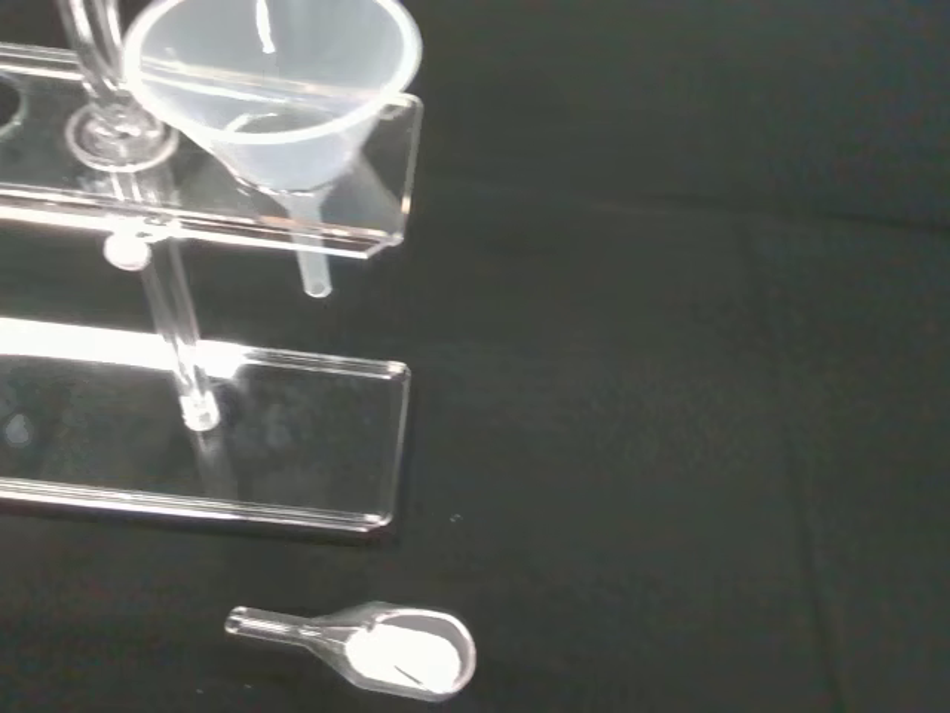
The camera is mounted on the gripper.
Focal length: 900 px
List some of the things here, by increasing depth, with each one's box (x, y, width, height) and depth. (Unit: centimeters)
- clear glass tube: [58, 0, 120, 171], 31.0 cm
- white plastic funnel: [123, 0, 299, 190], 31.1 cm
- clear glass tube: [141, 238, 79, 194], 37.1 cm
- clear acrylic rack: [0, 0, 422, 532], 45.6 cm

